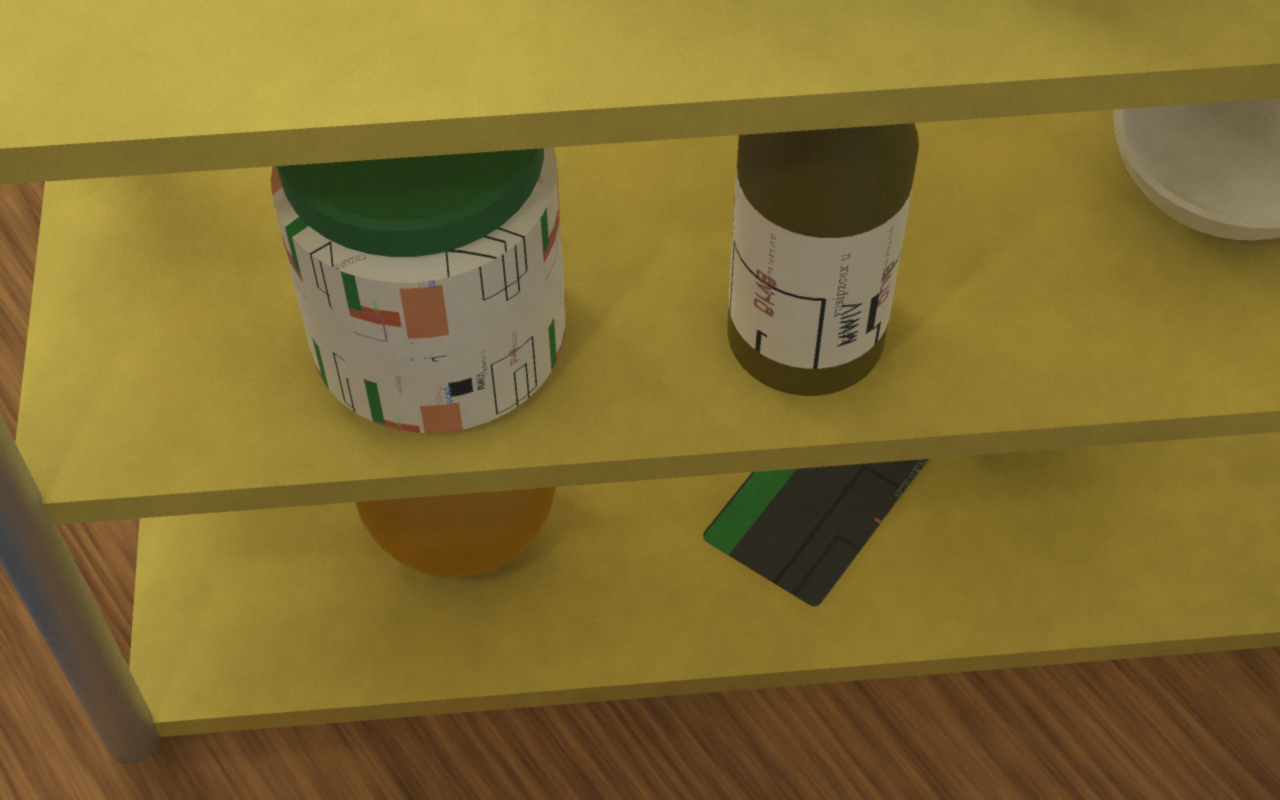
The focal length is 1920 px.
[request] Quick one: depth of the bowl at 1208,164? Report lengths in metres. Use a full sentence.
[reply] The z-distance from the camera to the bowl at 1208,164 is 0.643 m.
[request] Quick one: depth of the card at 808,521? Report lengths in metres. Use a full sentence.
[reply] The z-distance from the camera to the card at 808,521 is 0.751 m.
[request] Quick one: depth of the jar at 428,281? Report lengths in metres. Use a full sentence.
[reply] The z-distance from the camera to the jar at 428,281 is 0.520 m.
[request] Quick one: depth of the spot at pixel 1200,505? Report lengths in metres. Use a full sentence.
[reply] The z-distance from the camera to the spot at pixel 1200,505 is 0.755 m.
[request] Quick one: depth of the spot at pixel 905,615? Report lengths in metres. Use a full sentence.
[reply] The z-distance from the camera to the spot at pixel 905,615 is 0.728 m.
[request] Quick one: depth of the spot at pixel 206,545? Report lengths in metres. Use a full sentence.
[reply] The z-distance from the camera to the spot at pixel 206,545 is 0.746 m.
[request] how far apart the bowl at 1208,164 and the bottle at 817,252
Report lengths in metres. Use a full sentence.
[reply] The actual distance between the bowl at 1208,164 and the bottle at 817,252 is close to 0.181 m.
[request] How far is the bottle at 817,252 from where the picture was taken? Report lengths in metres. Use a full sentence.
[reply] The photo places the bottle at 817,252 at a depth of 0.537 m.
